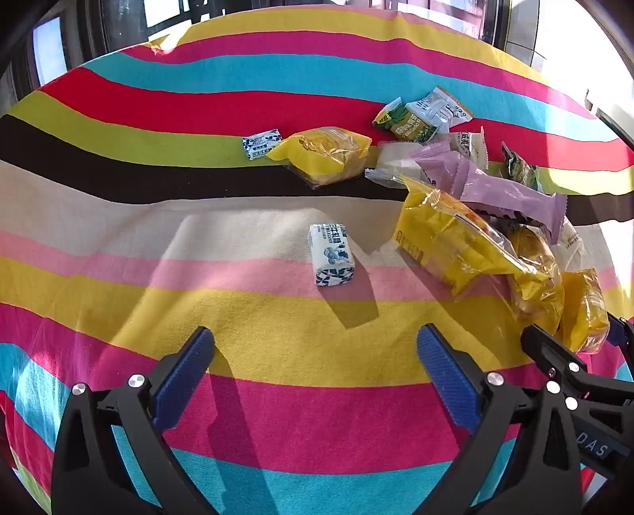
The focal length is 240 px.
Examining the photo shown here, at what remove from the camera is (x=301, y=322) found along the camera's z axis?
0.12 metres

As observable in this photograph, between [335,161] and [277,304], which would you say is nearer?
[277,304]

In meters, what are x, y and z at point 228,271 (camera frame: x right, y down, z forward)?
(-0.051, 0.006, 0.137)

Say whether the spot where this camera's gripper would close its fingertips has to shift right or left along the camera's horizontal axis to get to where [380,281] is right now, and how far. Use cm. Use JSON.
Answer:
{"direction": "right", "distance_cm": 3.6}

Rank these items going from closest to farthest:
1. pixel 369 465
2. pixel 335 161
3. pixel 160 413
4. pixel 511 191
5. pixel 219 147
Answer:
pixel 160 413
pixel 369 465
pixel 511 191
pixel 335 161
pixel 219 147

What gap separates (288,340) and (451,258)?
0.290 ft

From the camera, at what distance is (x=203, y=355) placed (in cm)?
9.6

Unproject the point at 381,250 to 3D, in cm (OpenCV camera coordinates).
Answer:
(4.0, -0.6, 14.5)

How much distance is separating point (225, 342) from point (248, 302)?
25 millimetres

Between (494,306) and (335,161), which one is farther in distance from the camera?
(335,161)

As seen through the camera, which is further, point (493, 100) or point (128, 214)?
point (493, 100)

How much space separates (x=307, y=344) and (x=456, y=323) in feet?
0.27

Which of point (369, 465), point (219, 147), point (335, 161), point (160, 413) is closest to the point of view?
point (160, 413)

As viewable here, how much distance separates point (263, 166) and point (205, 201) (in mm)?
59

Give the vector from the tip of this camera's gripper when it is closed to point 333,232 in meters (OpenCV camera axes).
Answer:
(0.010, -0.050, 0.002)

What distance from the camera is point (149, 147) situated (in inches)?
7.48

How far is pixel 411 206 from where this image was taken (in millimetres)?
119

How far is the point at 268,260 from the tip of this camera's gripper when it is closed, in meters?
0.05

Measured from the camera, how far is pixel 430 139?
214 mm

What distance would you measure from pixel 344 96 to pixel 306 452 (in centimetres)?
30.4

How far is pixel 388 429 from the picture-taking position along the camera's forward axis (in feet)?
0.28

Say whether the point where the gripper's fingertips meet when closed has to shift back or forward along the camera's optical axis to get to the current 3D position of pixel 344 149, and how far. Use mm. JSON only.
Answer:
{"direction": "forward", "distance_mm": 29}

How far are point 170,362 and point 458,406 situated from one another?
0.11 m

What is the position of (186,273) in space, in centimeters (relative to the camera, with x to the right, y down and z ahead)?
(-8.0, 0.8, 13.6)

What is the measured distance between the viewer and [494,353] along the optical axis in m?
0.10

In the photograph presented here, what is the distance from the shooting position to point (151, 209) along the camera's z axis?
17.3 cm

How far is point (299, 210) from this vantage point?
167 mm
